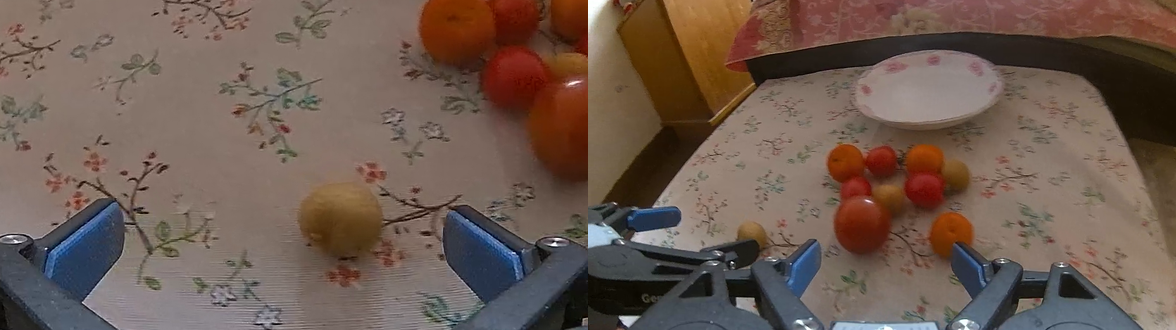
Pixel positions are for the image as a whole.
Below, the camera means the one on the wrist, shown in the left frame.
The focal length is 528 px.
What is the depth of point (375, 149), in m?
0.223
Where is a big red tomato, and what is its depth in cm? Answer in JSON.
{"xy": [577, 125], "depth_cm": 18.2}
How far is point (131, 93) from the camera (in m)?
0.251
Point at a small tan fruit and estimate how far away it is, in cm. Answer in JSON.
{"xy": [340, 219], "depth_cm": 18.1}
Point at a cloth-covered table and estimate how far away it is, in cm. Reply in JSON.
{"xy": [148, 36], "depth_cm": 27.6}
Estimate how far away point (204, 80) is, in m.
0.254
